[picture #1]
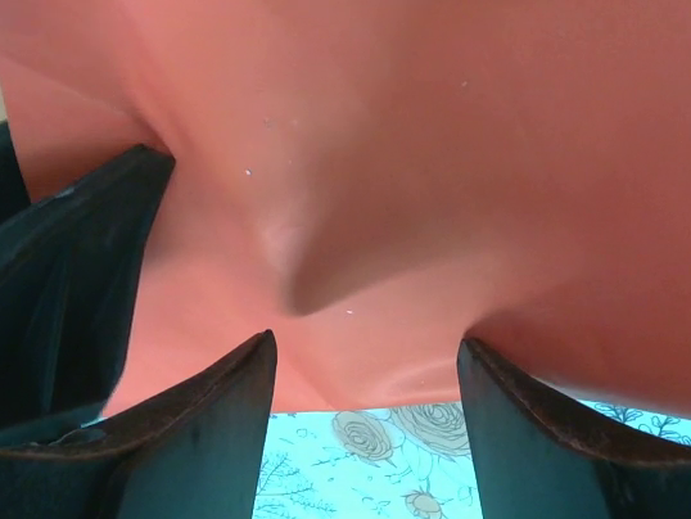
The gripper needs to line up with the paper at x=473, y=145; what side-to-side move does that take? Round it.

Right: 1 inch.

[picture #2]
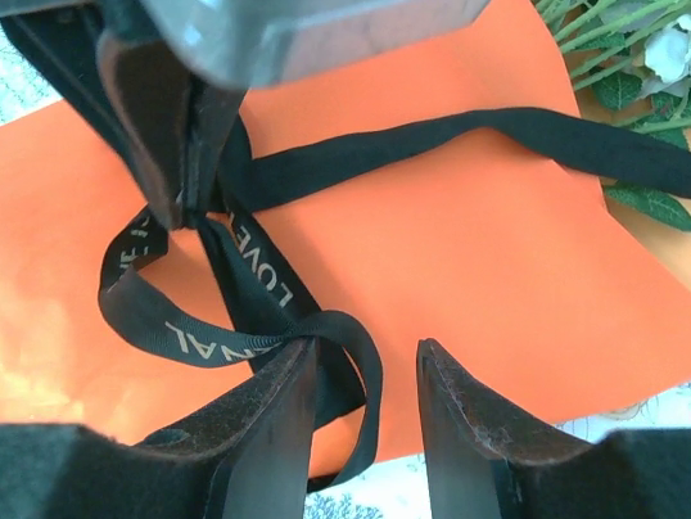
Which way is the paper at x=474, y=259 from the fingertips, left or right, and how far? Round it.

Right: 2 inches.

